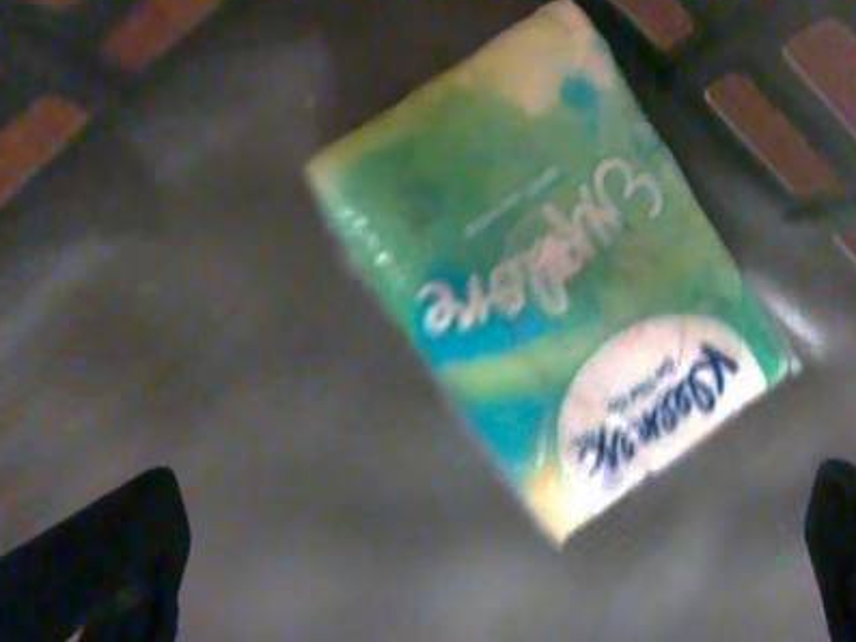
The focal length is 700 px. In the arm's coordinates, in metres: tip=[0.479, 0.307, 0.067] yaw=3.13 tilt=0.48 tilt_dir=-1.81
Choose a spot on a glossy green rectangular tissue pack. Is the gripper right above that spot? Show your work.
Glossy green rectangular tissue pack: pixel (544, 276)
Going straight down, the gripper lands at: (485, 471)
Offset right in the image ≈ 0.008 m
Offset up in the image ≈ 0.030 m
Image right, in the arm's axes = (cos(yaw), sin(yaw)) = (cos(3.13), sin(3.13)) = (-1.000, 0.012)
Image up, in the arm's axes = (-sin(yaw), cos(yaw)) = (-0.012, -1.000)
Move = offset right × image right + offset up × image up = 0.008 × (-1.000, 0.012) + 0.030 × (-0.012, -1.000) = (-0.008, -0.030) m
New position = tip + move = (0.479, 0.307) + (-0.008, -0.030) = (0.471, 0.277) m
Length of the move = √((-0.008)² + (-0.030)²) = 0.031 m
Lined up (within 0.02 m)? 0.031 ≥ 0.02, so no
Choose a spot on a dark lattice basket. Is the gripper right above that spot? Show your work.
Dark lattice basket: pixel (93, 363)
Going straight down, the gripper lands at: (485, 471)
Offset right in the image ≈ -0.069 m
Offset up in the image ≈ 0.013 m
Image right, in the arm's axes = (cos(yaw), sin(yaw)) = (cos(3.13), sin(3.13)) = (-1.000, 0.012)
Image up, in the arm's axes = (-sin(yaw), cos(yaw)) = (-0.012, -1.000)
Move = offset right × image right + offset up × image up = -0.069 × (-1.000, 0.012) + 0.013 × (-0.012, -1.000) = (0.069, -0.014) m
New position = tip + move = (0.479, 0.307) + (0.069, -0.014) = (0.548, 0.293) m
Length of the move = √(0.069² + (-0.014)²) = 0.070 m
Lined up (within 0.02 m)? 0.070 ≥ 0.02, so no
